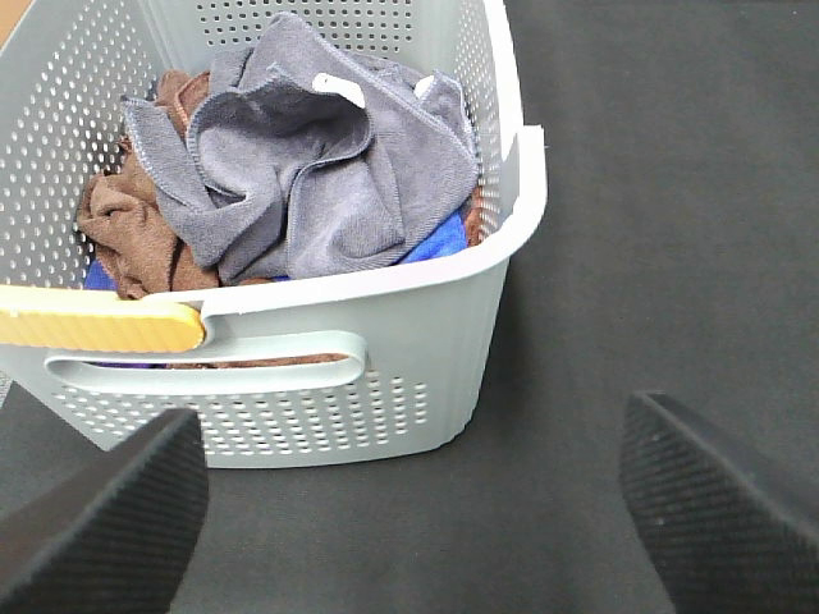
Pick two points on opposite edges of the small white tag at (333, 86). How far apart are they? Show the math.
Physical size: about 3.1 cm
Edges: (313, 79), (363, 97)
Apparent size = sqrt((363 - 313)^2 + (97 - 79)^2) = 53 px
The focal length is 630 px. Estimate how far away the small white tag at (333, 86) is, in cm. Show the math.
Distance = focal length * physical size / apparent size = 630 * 3.1 / 53 = 36.8 cm
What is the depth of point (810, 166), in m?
0.50
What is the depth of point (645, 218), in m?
0.47
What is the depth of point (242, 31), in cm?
52.0
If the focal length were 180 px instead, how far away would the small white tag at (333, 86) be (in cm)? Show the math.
Distance = focal length * physical size / apparent size = 180 * 3.1 / 53 = 10.5 cm
